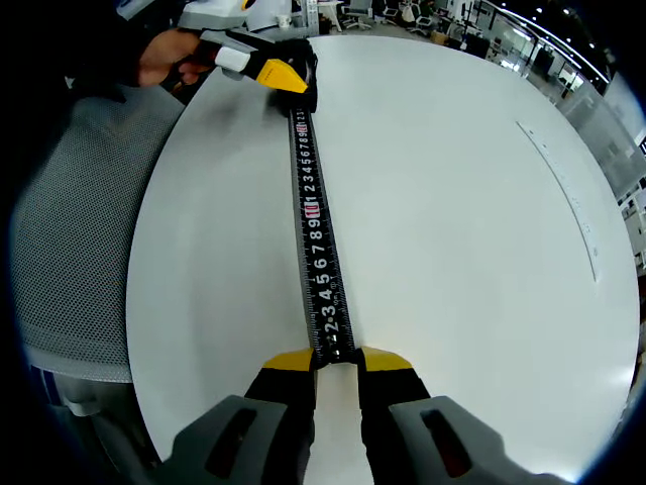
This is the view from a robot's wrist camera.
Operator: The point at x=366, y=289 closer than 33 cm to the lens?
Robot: Yep
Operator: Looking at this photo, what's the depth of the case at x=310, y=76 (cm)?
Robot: 16.9 cm.
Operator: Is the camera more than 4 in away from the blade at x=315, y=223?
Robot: Yep
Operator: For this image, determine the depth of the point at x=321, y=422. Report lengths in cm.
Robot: About 10.9 cm.
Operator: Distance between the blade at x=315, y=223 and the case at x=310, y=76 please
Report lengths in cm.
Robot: ~16.3 cm
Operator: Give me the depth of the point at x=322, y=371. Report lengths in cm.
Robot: 12.2 cm or so.
